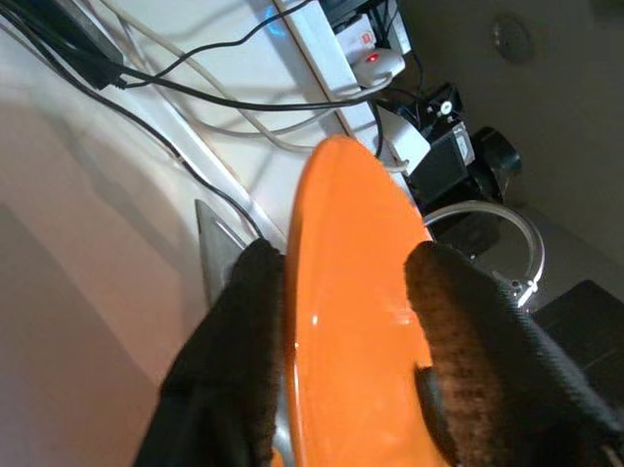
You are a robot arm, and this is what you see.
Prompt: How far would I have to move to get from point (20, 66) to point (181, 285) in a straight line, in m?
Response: 0.198 m

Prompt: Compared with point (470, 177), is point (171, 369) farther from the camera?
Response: No

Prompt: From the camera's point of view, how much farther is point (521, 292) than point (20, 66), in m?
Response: 0.180 m

